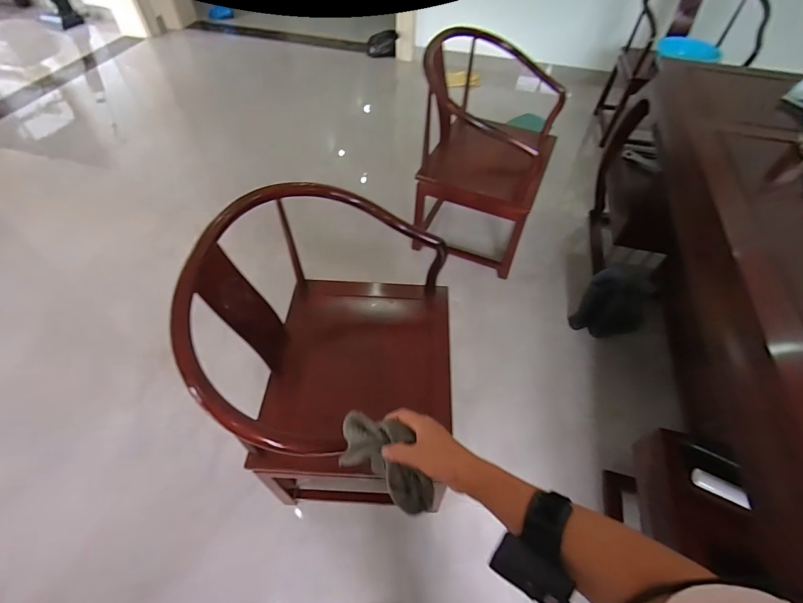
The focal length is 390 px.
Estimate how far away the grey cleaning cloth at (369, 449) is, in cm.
49.3
